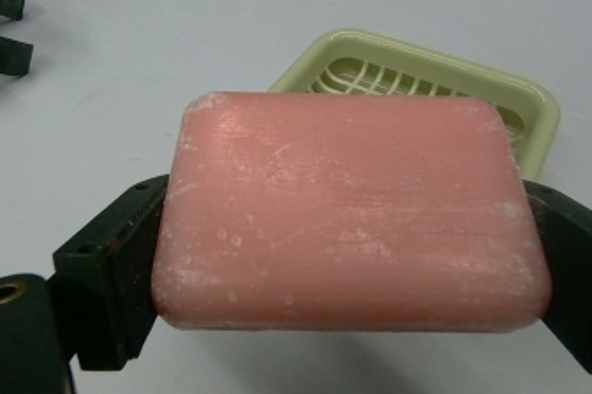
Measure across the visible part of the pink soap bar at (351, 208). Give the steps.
Actual span ~ 4.9 cm
Opposite edges: (350, 329), (352, 95)
Span in pixels = sqrt((352 - 350)**2 + (329 - 95)**2) = 234 px
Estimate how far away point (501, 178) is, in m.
0.08
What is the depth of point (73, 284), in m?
0.06
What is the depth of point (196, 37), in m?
0.27
